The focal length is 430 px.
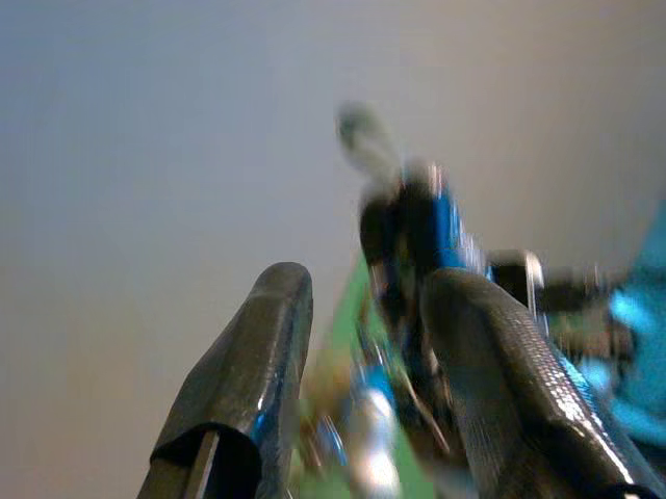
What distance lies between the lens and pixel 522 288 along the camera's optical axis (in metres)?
0.206

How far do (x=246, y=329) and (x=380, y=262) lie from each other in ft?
0.310

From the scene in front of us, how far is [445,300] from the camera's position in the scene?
8.8 centimetres

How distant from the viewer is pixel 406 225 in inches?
5.70

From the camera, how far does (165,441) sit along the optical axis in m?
0.062

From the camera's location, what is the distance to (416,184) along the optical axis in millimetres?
143

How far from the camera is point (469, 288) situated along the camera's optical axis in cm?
8.4

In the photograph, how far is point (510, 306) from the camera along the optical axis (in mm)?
75

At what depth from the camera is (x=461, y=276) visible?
94 mm

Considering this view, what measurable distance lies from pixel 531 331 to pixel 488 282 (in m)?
0.020

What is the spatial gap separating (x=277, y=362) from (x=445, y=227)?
0.092 meters

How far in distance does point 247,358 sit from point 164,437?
0.054 ft

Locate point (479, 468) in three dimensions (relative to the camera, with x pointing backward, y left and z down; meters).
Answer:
(-0.072, -0.024, 0.038)

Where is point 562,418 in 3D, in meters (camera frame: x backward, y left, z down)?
(-0.056, -0.030, 0.023)

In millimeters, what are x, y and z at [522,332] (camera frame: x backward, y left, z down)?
(-67, -30, 13)

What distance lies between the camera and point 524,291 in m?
0.204
